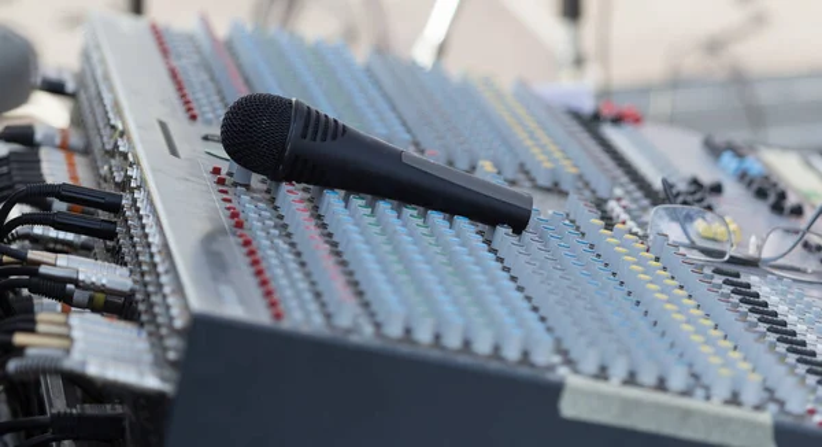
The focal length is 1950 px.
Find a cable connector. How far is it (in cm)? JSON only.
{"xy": [88, 280], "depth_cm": 106.2}
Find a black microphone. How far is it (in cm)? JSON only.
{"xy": [358, 162], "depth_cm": 110.6}
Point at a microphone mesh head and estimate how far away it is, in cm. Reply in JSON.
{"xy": [258, 132], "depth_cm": 109.3}
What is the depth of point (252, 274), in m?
0.979
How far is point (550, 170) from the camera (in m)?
1.334
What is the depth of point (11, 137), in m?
1.407
